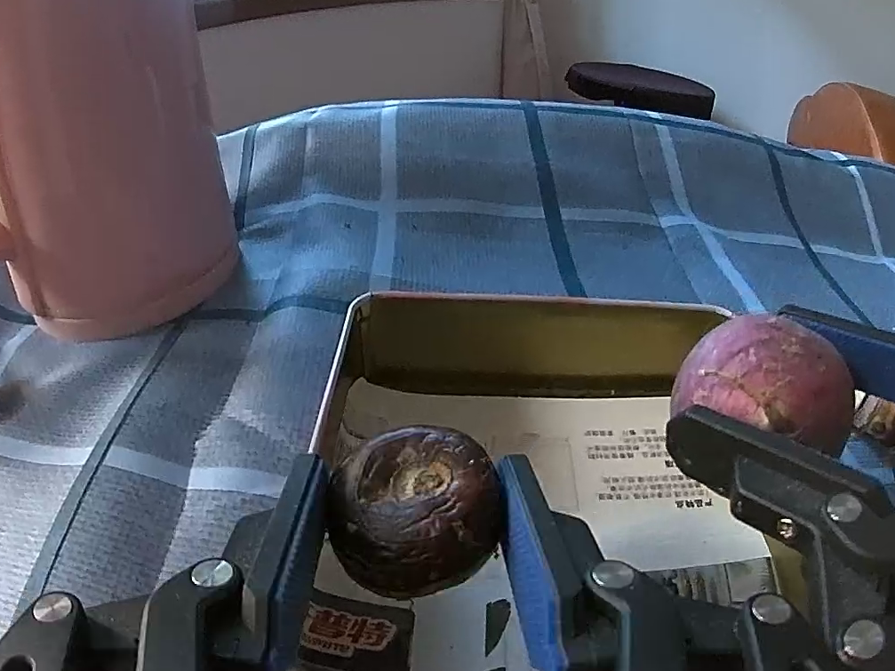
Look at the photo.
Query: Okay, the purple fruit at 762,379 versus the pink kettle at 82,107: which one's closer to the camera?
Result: The purple fruit is closer.
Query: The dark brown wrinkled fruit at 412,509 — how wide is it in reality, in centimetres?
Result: Maybe 3.7 centimetres.
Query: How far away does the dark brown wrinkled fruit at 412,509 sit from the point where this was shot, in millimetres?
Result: Estimated at 103 millimetres.
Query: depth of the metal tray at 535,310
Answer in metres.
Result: The camera is 0.198 metres from the metal tray at 535,310.
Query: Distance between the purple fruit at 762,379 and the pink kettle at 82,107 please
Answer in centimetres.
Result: Roughly 27.0 centimetres.
